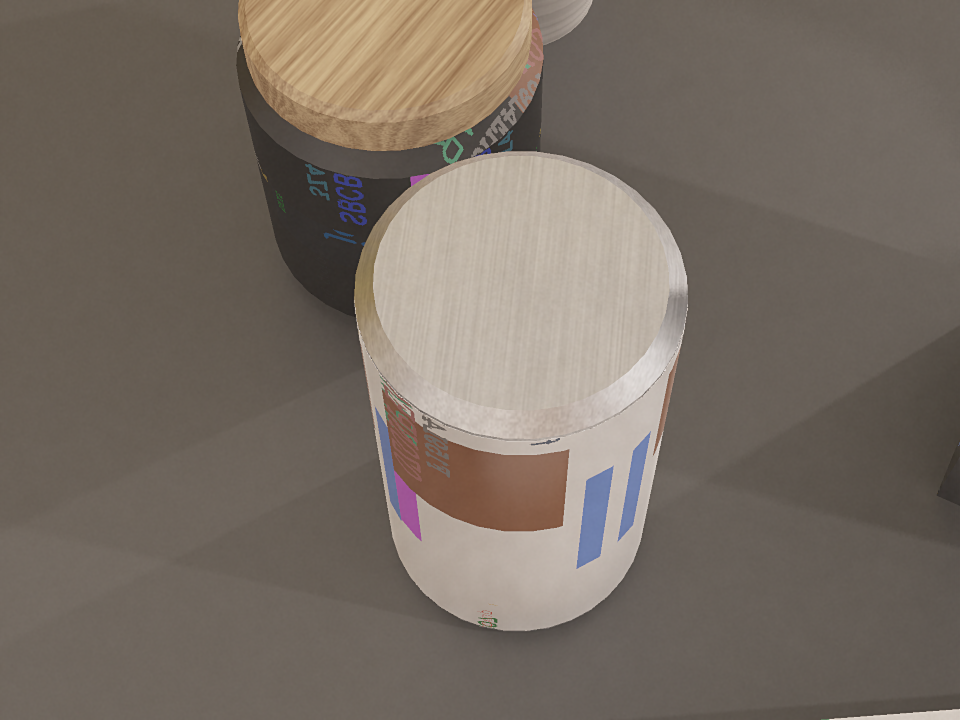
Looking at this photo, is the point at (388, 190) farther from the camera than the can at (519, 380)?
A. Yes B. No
A
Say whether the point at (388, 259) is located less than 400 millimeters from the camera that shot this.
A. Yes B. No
A
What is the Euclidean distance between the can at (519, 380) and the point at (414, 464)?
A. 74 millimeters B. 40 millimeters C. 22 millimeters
B
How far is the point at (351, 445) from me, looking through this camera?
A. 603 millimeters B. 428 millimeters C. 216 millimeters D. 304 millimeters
B
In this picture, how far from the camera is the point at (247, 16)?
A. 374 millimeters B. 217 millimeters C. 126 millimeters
A
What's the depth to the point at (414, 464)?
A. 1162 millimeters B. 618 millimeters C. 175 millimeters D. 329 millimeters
D
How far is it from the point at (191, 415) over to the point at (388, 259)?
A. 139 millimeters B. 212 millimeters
A
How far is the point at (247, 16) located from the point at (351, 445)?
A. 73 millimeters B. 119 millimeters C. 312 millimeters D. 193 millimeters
B
